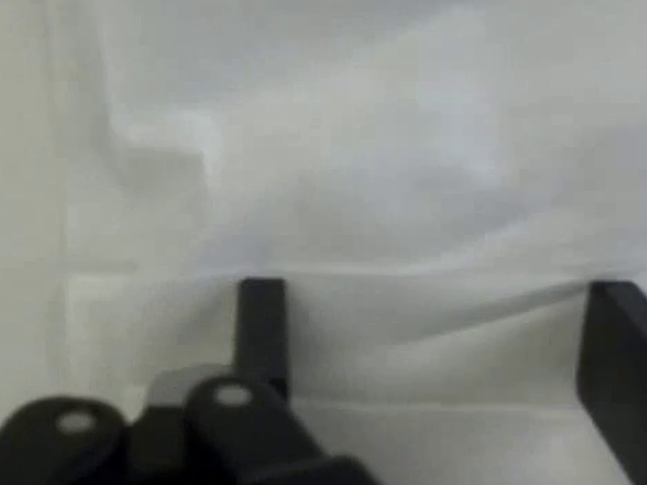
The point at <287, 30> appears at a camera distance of 0.161 m.
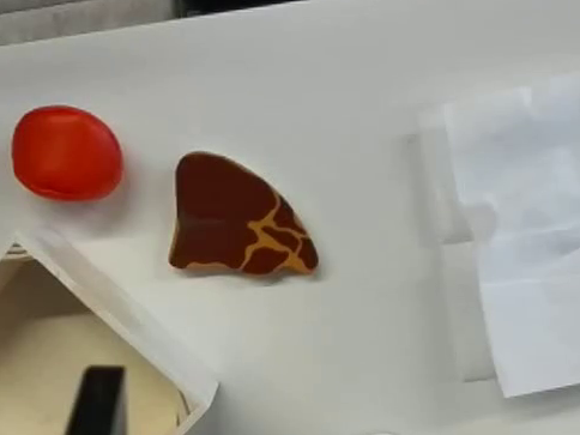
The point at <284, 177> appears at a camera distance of 0.491 m.
